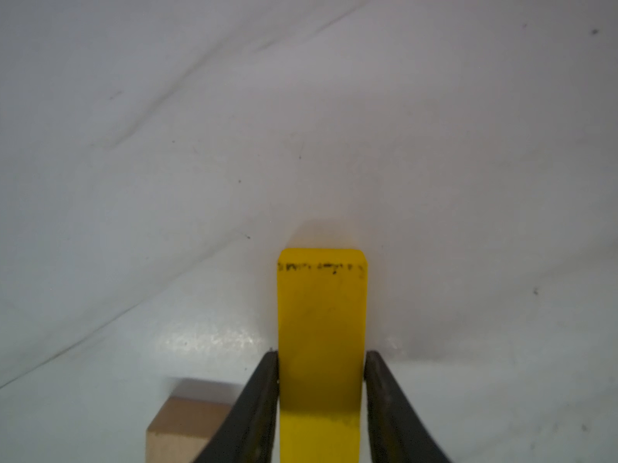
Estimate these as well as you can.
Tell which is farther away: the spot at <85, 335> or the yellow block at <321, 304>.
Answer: The spot at <85, 335>.
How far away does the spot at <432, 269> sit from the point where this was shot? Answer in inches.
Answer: Roughly 3.8 inches.
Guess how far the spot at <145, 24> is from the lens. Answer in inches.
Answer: Roughly 3.2 inches.
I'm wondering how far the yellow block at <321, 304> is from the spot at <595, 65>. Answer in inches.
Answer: Roughly 4.5 inches.
